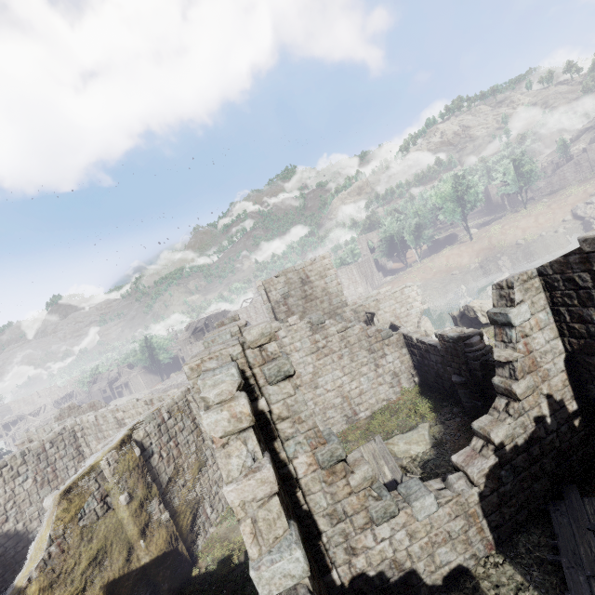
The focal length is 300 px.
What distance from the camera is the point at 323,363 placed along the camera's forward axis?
55.0ft

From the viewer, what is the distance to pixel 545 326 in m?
8.59

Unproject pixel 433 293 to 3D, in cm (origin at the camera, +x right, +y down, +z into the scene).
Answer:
(2090, -64, 4566)

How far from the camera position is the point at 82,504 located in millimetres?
9719

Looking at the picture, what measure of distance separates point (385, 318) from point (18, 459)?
948 inches

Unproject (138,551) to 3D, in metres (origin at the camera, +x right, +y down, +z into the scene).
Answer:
(-5.70, 9.14, 10.70)

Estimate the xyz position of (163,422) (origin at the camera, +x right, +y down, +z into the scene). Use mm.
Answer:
(-6061, 5641, 13422)

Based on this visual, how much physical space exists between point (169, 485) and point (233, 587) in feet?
14.6

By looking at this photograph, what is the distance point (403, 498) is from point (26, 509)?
19616mm

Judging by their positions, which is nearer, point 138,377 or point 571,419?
point 571,419

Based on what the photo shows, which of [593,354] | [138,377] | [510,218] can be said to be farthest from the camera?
[138,377]

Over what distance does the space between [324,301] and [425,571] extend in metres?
15.8

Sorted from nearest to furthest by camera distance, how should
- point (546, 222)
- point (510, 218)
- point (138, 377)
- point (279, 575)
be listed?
point (279, 575)
point (546, 222)
point (510, 218)
point (138, 377)

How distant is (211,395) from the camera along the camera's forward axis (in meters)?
5.12

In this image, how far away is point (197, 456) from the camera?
572 inches

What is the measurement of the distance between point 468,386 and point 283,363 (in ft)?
33.3

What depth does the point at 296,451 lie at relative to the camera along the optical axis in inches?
279

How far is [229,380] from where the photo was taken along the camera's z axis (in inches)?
211

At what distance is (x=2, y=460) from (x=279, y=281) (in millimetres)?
18030

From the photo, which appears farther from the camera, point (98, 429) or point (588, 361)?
point (98, 429)

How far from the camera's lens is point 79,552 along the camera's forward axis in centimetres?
923

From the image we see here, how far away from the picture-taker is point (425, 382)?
1733 cm

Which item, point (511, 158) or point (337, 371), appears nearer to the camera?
point (337, 371)
